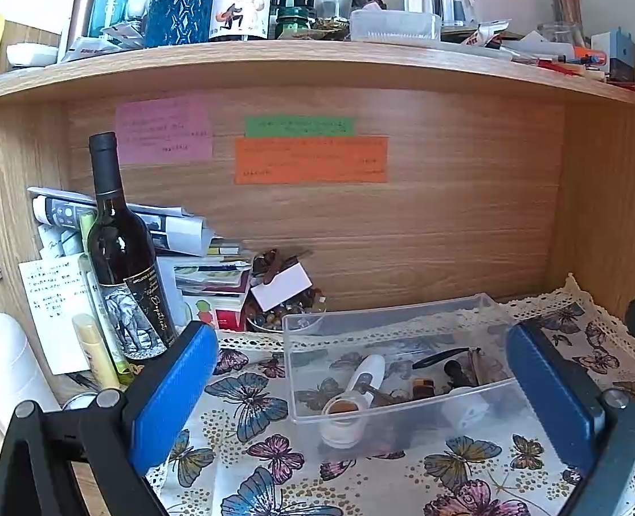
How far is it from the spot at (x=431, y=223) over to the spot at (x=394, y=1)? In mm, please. Around 334 mm, point to point.
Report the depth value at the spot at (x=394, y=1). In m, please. Its depth is about 0.383 m.
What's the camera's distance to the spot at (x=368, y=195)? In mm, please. It's 476 mm away.
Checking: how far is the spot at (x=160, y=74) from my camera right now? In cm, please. Its depth is about 24.0 cm.
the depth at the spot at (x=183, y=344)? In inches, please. Somewhere near 4.0 in.
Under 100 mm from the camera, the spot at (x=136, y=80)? no
